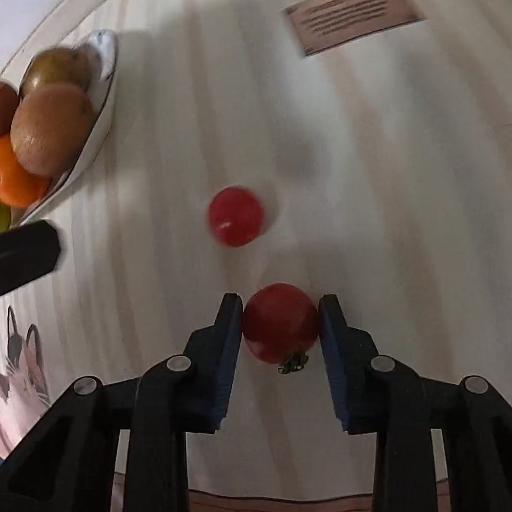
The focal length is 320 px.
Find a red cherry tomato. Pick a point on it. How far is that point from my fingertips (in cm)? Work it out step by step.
Where the fingertips would meet: at (281, 311), depth ≈ 12.9 cm
Red cherry tomato: at (280, 322), depth ≈ 11.1 cm
Forward = object depth − fingertip depth = 11.1 − 12.9 = -1.8 cm
Right of the fingertips ≈ -0.1 cm
Down from the fingertips ≈ -0.1 cm
Total distance = √(forward² + right² + down²) = √((-1.8)² + (-0.1)² + (-0.1)²) = 1.8 cm
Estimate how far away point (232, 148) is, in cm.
15.8
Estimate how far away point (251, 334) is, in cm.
11.6
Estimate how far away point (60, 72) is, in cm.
17.4
